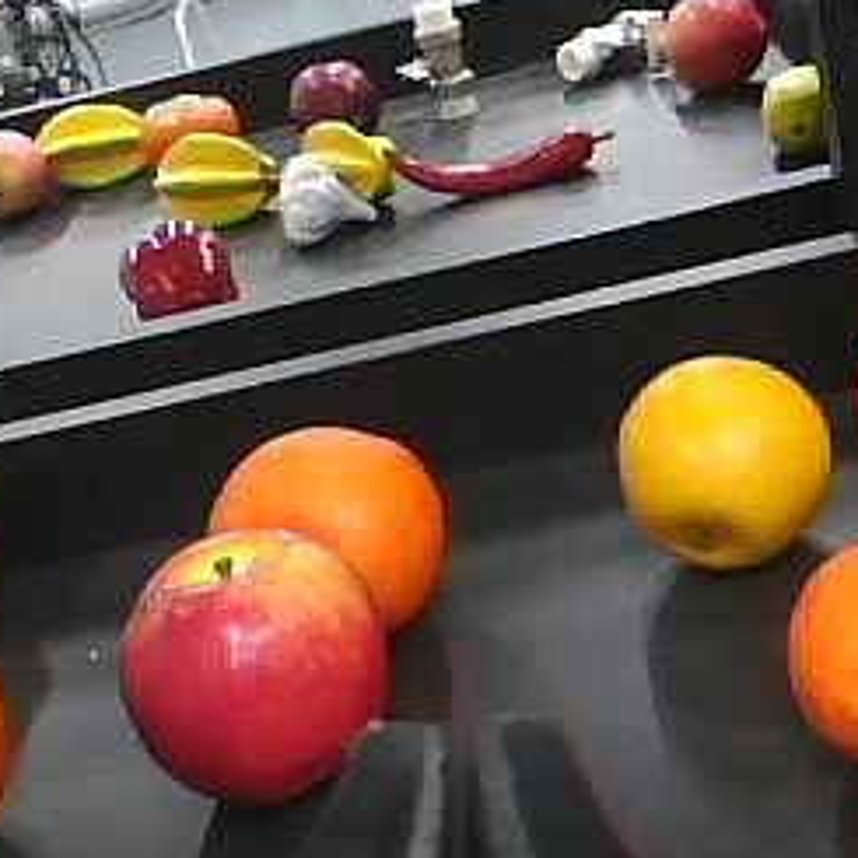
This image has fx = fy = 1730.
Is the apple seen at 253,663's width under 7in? Yes.
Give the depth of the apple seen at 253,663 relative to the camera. 59.3cm.
